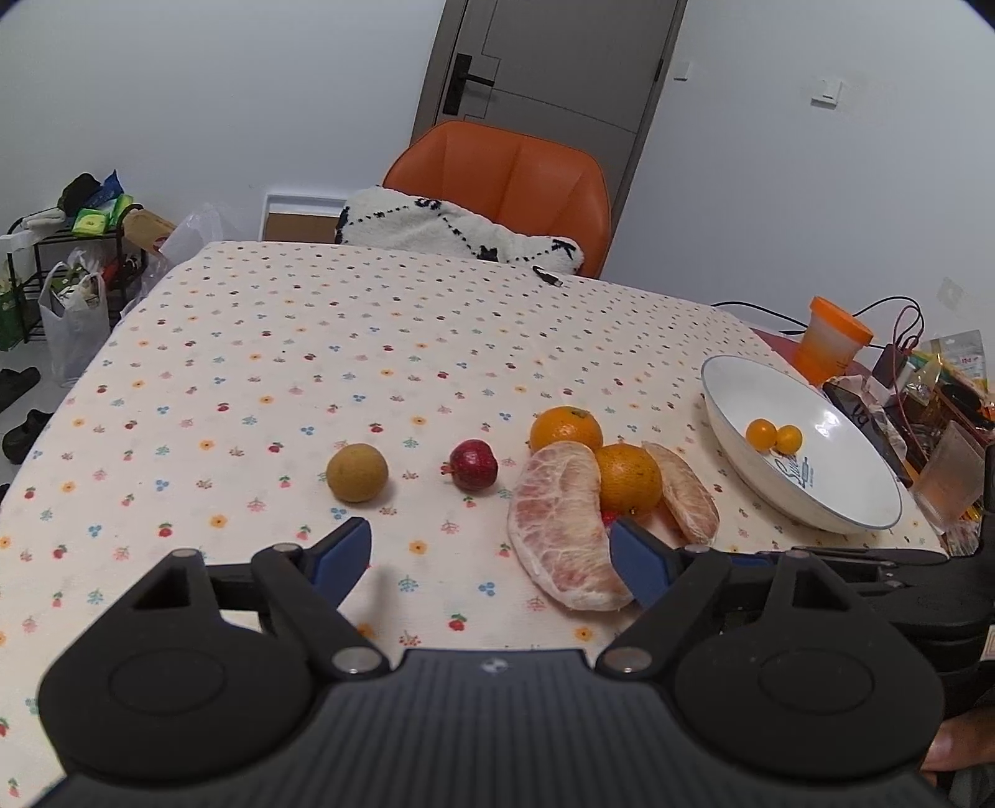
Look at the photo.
I need the width of the dark red fruit seen at (471, 461). [cm] 2.1 centimeters
How wide should I open the fingers to get around the peeled citrus segment seen at (558, 534), in cm? 3.9 centimeters
Length of the straight line joining the dark red fruit seen at (471, 461) and the small orange fruit seen at (575, 424), in cm? 6.0 centimeters
